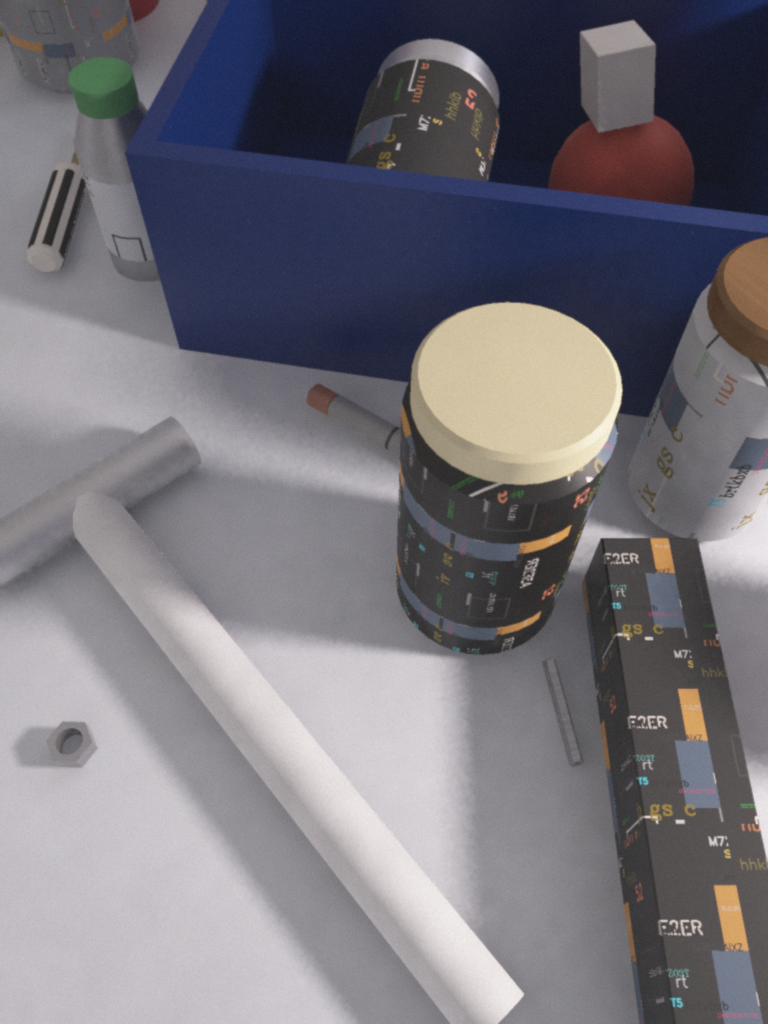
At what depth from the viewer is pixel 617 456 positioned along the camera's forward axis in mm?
437

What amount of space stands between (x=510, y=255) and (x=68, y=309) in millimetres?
254

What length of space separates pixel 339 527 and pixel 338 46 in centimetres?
29.6

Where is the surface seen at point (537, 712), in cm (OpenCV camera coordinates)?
(6.4, 8.3, 36.7)

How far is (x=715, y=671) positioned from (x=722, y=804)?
4.9cm

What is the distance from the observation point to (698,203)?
1.751ft

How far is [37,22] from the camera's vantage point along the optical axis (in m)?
0.550

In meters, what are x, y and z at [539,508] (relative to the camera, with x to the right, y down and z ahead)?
(0.049, -0.001, 0.278)

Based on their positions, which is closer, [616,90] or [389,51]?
[616,90]

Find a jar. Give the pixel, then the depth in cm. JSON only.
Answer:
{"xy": [499, 470], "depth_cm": 26.5}

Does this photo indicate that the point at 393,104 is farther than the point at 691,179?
No

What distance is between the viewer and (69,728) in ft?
1.162

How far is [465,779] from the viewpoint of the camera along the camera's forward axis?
35.2cm

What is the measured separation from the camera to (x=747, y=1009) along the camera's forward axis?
27.3 cm

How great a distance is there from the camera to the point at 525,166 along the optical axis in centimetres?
55.2

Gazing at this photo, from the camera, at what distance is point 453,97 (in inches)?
16.84

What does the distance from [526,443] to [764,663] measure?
0.188m
